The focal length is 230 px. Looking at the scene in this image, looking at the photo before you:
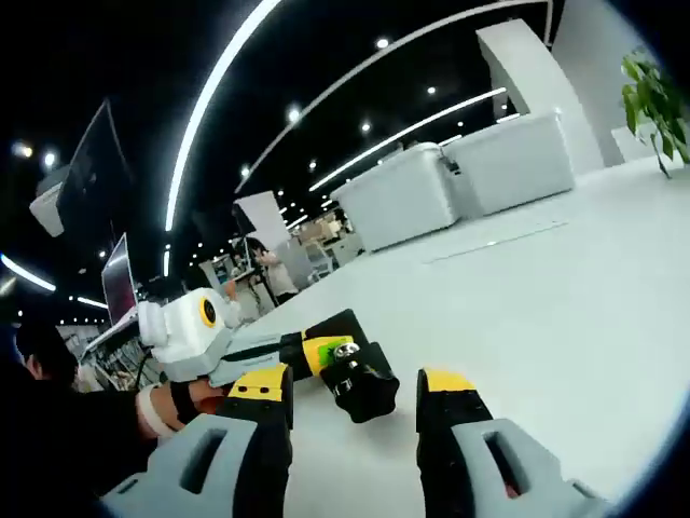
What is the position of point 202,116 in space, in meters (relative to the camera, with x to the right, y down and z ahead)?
(-1.531, -1.440, 1.535)

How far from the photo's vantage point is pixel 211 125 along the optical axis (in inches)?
84.14

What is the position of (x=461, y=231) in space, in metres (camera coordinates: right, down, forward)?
(0.286, -0.077, 0.561)

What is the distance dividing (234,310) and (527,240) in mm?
1515

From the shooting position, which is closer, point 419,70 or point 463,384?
point 463,384

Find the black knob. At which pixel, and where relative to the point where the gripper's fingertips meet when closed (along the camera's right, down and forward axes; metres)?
(361, 381), offset (-0.008, 0.003, -0.029)

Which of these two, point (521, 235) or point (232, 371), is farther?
point (521, 235)

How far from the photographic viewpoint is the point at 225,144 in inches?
103.79

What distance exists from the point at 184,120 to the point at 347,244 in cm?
263.1

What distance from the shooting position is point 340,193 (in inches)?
32.18

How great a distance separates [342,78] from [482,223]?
2.829 m

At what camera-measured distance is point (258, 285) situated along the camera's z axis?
6.043ft

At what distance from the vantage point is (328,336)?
192 millimetres

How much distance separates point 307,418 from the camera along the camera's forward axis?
0.474 ft

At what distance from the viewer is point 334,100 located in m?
2.905

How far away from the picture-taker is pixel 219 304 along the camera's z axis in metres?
1.213

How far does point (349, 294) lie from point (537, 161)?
61.7cm

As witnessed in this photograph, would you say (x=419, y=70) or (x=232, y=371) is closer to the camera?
(x=232, y=371)
